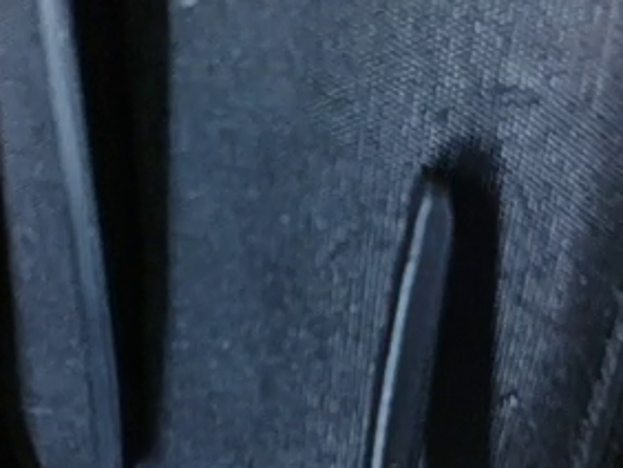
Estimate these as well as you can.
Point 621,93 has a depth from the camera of 6.2 centimetres.
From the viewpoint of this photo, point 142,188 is 8.0 centimetres away.
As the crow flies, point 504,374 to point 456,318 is 0.8 centimetres.
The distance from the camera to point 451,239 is 7.1 centimetres.
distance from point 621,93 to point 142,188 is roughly 5.0 centimetres
